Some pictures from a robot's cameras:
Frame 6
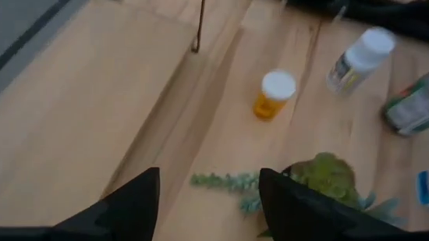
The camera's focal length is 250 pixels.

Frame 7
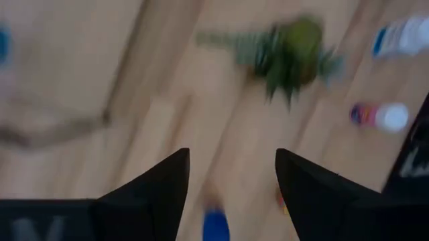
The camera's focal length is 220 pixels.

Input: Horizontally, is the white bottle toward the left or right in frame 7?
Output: right
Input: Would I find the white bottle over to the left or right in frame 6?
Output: right
